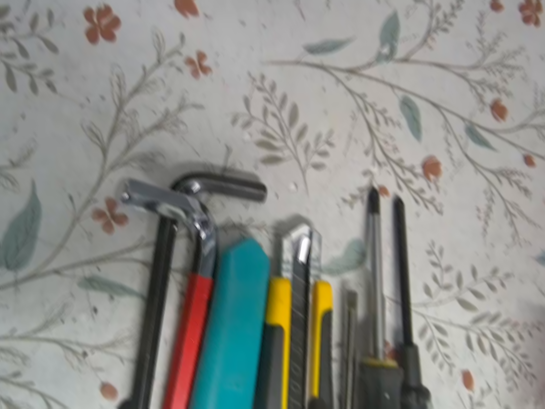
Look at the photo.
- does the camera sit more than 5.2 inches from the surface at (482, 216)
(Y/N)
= Y
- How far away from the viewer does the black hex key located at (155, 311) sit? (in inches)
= 6
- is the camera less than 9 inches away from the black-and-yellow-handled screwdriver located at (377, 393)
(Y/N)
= Y
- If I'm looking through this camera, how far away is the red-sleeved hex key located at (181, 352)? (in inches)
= 6
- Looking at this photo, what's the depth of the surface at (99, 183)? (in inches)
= 6
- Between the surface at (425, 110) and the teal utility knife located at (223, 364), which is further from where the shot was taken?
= surface at (425, 110)
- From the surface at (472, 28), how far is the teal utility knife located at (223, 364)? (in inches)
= 8
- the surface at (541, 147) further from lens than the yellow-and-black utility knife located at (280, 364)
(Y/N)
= Y
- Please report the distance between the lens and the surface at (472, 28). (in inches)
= 9
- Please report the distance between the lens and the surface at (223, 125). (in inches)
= 7
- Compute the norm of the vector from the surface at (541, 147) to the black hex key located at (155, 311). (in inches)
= 9
